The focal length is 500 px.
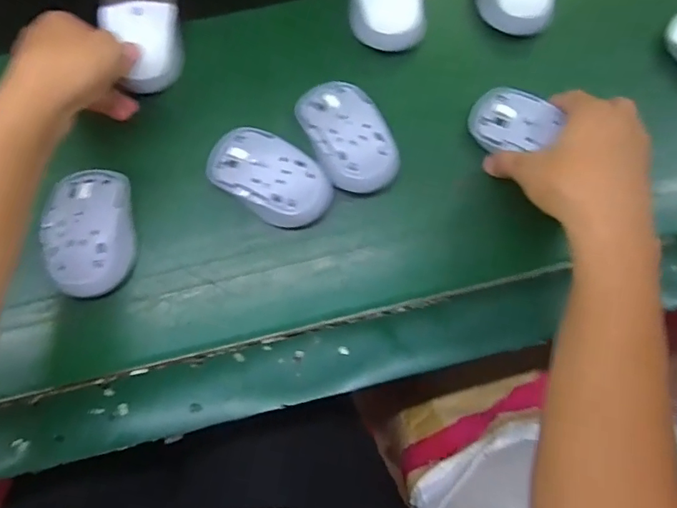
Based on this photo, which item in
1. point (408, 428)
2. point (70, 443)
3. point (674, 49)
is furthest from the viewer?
point (408, 428)

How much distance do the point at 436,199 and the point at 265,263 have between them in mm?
156

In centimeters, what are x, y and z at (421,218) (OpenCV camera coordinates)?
(7.1, -3.1, 42.5)

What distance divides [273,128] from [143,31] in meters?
0.137

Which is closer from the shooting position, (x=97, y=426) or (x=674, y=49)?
(x=97, y=426)

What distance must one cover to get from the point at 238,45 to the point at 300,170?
160 millimetres

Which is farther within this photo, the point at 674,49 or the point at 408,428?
the point at 408,428

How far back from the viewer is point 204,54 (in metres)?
0.447

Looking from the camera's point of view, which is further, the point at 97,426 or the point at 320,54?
the point at 320,54

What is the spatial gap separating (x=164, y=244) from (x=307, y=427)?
277 mm

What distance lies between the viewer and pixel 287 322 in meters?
0.404

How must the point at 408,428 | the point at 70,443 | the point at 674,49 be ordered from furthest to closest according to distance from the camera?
the point at 408,428, the point at 674,49, the point at 70,443

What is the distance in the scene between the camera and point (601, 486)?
1.017 feet

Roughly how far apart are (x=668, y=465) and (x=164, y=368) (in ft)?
1.120

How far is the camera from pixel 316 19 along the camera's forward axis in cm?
45.4

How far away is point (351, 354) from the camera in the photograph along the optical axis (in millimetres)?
392

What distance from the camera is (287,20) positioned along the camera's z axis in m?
0.453

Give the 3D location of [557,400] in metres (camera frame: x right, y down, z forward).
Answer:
(0.143, 0.095, 0.338)

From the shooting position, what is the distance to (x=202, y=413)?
15.10 inches

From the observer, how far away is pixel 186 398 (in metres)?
0.385

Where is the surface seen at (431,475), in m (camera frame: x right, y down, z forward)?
(0.100, 0.236, 0.557)

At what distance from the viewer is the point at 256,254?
413 millimetres

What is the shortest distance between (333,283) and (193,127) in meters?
0.196
